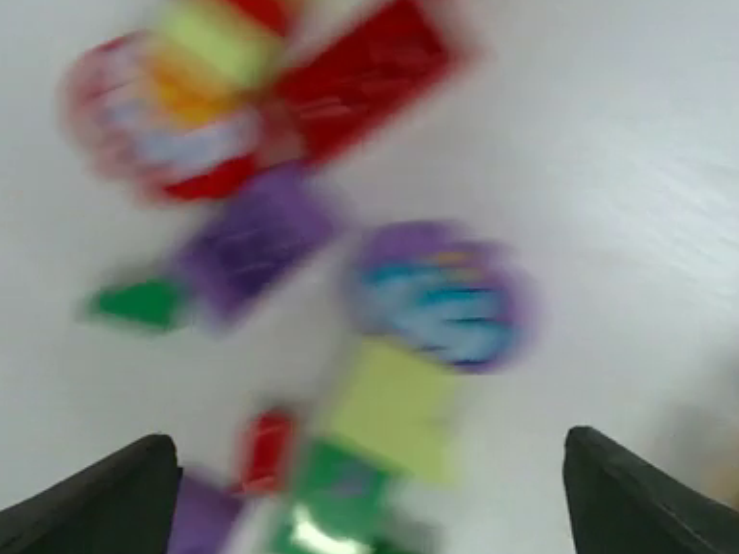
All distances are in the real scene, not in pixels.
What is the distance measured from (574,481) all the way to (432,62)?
16.4 centimetres

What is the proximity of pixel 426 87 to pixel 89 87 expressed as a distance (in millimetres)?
110

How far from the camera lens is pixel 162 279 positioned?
0.918ft

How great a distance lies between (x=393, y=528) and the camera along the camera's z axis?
0.926 feet

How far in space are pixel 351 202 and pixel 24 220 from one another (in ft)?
0.41

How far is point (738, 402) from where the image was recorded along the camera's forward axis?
265mm

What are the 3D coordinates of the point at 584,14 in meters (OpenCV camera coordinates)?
(0.074, -0.089, 0.266)

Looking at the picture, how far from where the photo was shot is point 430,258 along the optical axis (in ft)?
0.80

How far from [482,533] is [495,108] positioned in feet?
0.51

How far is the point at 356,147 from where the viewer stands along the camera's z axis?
0.27 m

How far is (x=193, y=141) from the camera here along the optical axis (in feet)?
0.83

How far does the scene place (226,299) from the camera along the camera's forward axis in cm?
26.7

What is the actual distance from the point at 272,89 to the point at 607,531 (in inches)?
7.57

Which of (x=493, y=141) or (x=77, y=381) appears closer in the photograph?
(x=493, y=141)

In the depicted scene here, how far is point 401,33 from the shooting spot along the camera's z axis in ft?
0.84

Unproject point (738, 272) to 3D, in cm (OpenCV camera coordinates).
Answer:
(13.0, -0.2, 26.4)

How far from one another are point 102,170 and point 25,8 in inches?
2.50

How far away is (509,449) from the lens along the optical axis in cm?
27.6

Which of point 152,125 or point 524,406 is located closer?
point 152,125

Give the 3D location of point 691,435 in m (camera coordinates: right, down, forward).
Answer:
(0.117, 0.057, 0.268)

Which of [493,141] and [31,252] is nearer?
[493,141]
